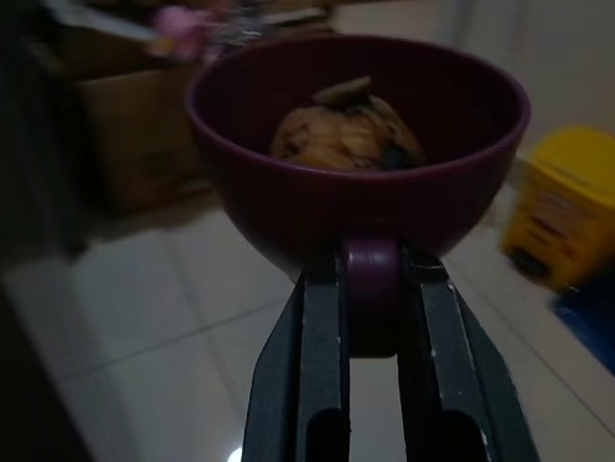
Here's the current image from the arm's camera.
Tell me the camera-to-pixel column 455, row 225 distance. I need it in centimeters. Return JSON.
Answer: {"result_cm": 11.9}
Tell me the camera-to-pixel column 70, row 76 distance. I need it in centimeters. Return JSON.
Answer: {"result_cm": 93.7}
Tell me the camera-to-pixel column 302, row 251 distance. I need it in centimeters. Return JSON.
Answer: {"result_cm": 12.1}
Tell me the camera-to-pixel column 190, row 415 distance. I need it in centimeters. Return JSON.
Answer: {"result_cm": 87.6}
